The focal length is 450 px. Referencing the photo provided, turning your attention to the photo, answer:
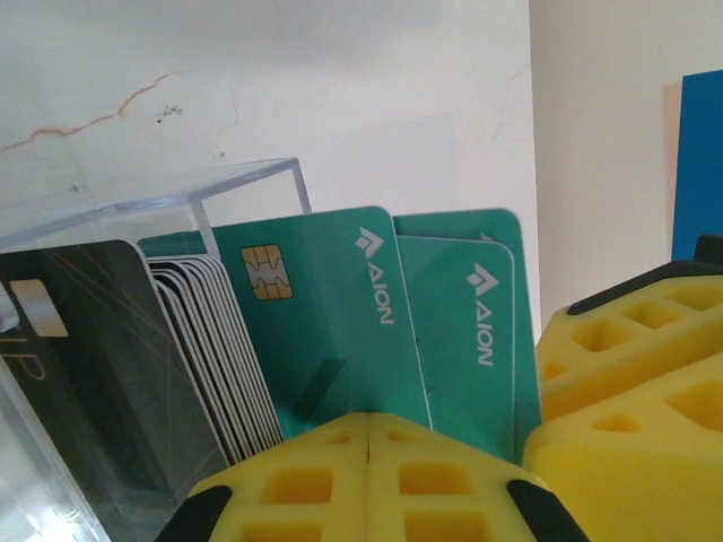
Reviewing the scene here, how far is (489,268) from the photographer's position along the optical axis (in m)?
0.07

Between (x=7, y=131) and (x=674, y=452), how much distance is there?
170 millimetres

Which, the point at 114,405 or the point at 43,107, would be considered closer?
the point at 114,405

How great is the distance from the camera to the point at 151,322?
6.8 cm

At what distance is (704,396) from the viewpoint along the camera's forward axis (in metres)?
0.07

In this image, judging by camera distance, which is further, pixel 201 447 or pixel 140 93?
pixel 140 93

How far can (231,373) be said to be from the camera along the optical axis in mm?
74

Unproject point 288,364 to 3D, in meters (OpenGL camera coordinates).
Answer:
(-0.015, -0.019, -0.090)

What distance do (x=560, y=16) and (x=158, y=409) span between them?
1.769 ft

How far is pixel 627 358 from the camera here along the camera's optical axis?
0.08 metres

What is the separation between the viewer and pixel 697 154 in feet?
1.41

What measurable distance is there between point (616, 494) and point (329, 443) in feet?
0.15

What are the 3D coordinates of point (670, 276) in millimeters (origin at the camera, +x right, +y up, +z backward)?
(75, -1, -107)

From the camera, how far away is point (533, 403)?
0.07m

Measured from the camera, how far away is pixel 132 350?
0.07m

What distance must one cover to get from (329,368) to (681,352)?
0.216 ft

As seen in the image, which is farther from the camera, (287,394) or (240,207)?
(240,207)
